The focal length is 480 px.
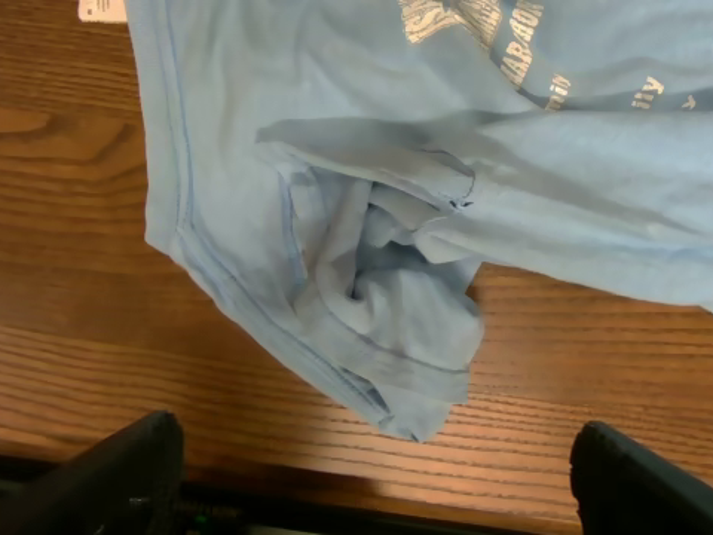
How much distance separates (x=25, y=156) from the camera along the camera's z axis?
0.256 metres

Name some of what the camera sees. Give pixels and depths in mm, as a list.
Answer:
- bunched sleeve (386,303): 209 mm

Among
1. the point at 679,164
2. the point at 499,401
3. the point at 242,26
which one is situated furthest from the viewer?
the point at 499,401

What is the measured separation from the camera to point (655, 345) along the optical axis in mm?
240

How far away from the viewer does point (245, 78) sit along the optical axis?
0.230 m

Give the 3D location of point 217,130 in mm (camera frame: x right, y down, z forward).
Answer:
(-67, -67, 238)

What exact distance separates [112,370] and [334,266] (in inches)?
6.51

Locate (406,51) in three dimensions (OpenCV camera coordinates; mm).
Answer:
(23, -97, 216)

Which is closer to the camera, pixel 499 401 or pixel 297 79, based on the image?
pixel 297 79

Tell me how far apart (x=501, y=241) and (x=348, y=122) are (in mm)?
93

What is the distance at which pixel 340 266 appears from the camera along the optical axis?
0.647ft

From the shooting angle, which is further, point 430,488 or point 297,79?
point 430,488

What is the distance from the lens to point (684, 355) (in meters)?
0.239

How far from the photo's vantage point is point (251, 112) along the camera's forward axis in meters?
0.233

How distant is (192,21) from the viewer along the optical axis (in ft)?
0.750

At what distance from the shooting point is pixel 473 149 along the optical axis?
0.666 feet

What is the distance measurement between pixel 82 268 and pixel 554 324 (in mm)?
253

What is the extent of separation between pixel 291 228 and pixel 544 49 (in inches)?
5.60
